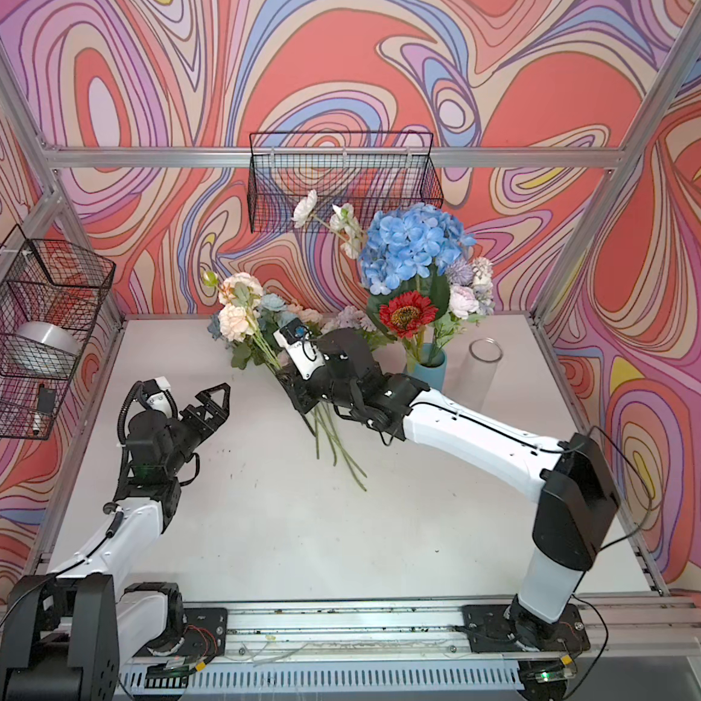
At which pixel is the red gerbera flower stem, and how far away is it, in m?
(408, 315), 0.766 m
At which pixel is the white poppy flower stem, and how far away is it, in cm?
(341, 222), 80.6 cm
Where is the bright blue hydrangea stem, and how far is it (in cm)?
(406, 241), 67.3 cm
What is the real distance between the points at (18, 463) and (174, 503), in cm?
40.4
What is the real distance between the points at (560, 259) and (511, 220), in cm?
20.2
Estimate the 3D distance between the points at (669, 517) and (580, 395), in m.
0.35
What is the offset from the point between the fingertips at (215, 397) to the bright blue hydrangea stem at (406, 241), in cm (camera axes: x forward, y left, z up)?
-18.4, -33.0, 25.4
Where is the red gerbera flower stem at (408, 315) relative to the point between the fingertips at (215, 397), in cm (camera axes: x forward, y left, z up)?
-9.1, -35.3, 14.9
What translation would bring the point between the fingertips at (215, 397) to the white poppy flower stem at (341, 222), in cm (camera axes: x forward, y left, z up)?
-5.1, -24.1, 32.2
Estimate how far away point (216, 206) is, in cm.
103.6
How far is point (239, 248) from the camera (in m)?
1.12
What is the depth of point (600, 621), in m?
0.67
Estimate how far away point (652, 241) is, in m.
0.88
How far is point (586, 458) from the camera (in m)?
0.47
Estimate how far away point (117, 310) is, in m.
1.23
